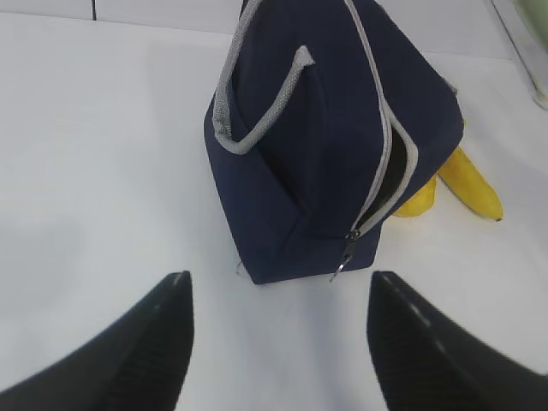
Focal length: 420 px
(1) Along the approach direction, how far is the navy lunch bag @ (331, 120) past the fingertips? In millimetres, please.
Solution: The navy lunch bag is 177 mm ahead.
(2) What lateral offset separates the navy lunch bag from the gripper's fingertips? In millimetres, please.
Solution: 35 mm right, more or less.
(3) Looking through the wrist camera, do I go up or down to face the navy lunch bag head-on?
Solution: Camera frame says up.
